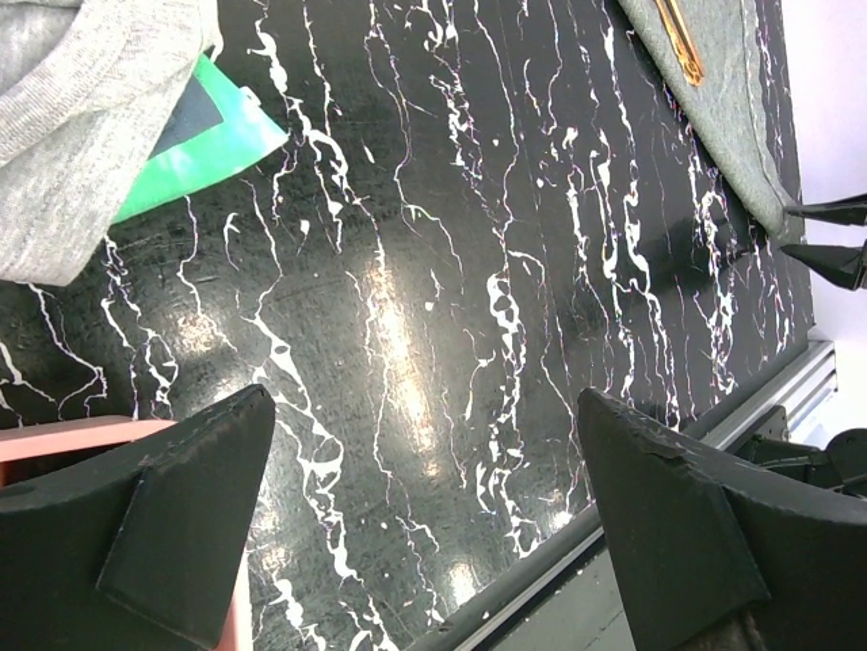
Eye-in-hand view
The distance between the camera and the light grey cloth at (95, 71) comes out to 174 millimeters.
Horizontally, the light grey cloth at (95, 71) is offset from the gripper to the left.
